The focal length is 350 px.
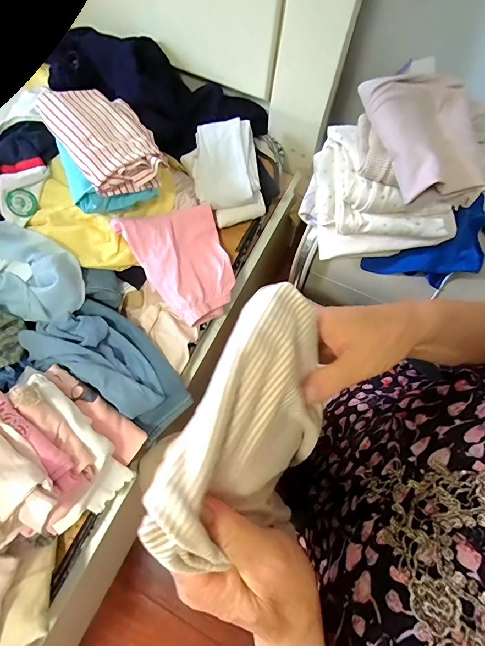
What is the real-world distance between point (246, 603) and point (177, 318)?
525 mm

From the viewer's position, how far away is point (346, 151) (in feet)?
1.891

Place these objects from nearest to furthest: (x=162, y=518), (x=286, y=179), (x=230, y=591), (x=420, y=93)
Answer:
(x=162, y=518)
(x=230, y=591)
(x=420, y=93)
(x=286, y=179)

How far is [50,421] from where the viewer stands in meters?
0.507

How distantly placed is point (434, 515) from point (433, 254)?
0.496 meters

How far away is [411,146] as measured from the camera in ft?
1.550

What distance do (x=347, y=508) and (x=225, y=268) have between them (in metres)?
0.484

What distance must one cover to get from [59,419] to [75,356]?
10.6cm

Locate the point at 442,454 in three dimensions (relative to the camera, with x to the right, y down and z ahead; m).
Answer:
(0.142, 0.094, 0.252)

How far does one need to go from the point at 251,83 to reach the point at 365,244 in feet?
1.640

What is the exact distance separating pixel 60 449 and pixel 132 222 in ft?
1.266

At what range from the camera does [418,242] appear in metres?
0.603

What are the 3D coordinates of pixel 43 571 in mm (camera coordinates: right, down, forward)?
(-290, 361, 515)

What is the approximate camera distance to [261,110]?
2.523 feet

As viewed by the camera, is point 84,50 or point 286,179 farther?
point 286,179

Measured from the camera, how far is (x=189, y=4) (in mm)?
720

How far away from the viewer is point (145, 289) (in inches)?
26.98

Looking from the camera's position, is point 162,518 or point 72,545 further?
point 72,545

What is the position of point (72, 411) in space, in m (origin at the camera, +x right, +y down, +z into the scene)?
(-0.257, 0.134, 0.536)

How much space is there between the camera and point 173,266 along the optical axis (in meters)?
0.642

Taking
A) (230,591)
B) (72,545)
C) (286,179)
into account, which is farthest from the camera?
(286,179)

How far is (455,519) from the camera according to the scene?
8.90 inches

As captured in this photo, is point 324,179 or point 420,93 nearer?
point 420,93
